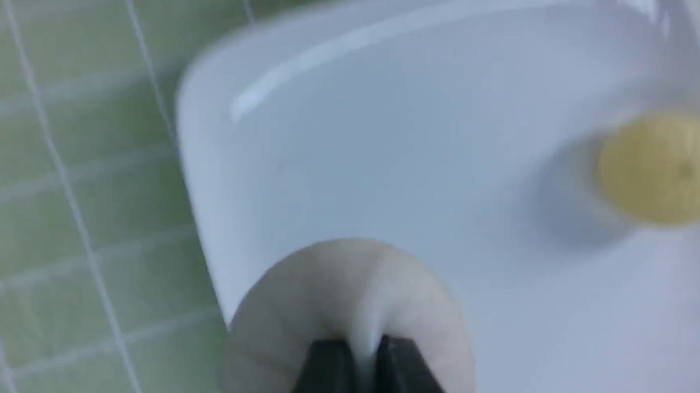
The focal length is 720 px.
<question>Range to the off-white bun near (342, 299)? Write N/A for anything that's not in the picture.</question>
<answer>11.6 centimeters.</answer>
<question>is the spot at pixel (249, 375) closer than 20 centimeters to the camera</question>
<answer>Yes.</answer>
